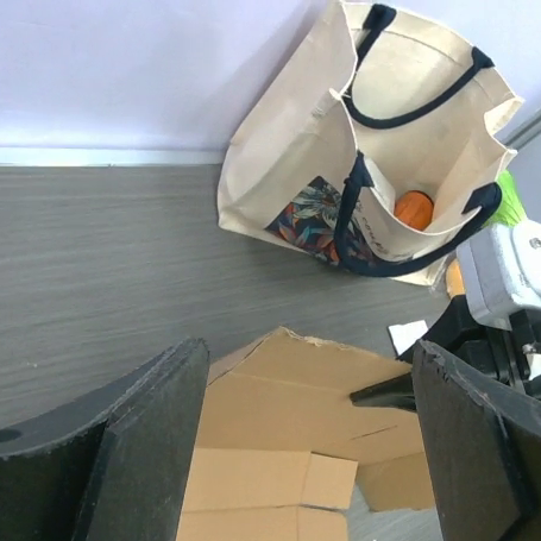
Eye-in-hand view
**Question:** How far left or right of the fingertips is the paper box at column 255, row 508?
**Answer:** Taken left-right from the claw, the paper box at column 255, row 508 is located 2.5 in left.

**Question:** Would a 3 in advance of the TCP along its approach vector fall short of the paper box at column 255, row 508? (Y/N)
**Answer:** N

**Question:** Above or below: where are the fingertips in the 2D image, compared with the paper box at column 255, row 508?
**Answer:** The fingertips appear above the paper box at column 255, row 508 in the 2D image.

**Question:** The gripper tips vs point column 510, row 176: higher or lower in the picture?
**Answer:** In the picture, the gripper tips appear lower than point column 510, row 176.

